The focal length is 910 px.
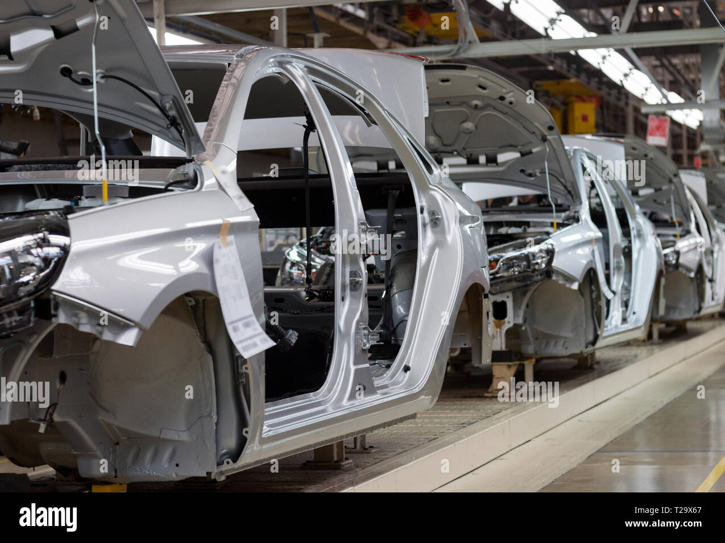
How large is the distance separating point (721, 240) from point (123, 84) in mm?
11347

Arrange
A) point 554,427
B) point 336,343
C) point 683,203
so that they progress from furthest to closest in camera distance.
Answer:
1. point 683,203
2. point 554,427
3. point 336,343

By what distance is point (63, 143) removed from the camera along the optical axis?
11.5m

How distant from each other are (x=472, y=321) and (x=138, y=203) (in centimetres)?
283

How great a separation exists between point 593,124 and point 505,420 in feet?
54.0

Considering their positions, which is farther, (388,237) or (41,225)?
(388,237)

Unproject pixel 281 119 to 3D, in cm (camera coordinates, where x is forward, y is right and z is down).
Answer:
(451, -40, -75)

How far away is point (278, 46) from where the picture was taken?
3.47 meters

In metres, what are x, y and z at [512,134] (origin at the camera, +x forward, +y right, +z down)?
(6.85, 1.12, -1.03)

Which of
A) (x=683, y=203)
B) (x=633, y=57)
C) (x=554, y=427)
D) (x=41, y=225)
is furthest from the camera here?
(x=633, y=57)

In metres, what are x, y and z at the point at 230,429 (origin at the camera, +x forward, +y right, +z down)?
(2.73, -0.40, 0.47)

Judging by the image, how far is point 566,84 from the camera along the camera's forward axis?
19916 millimetres

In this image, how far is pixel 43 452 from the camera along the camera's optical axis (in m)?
2.97

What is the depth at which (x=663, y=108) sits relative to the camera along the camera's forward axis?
16.0 meters

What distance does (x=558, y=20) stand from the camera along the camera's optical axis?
37.5 ft

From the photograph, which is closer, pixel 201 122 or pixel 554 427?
pixel 201 122

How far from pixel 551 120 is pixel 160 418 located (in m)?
4.56

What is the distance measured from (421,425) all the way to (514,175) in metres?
2.84

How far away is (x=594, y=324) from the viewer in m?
7.09

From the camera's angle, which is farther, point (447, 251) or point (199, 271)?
point (447, 251)

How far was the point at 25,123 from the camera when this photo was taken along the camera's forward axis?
12.6 meters

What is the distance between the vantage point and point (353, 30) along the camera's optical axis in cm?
1331
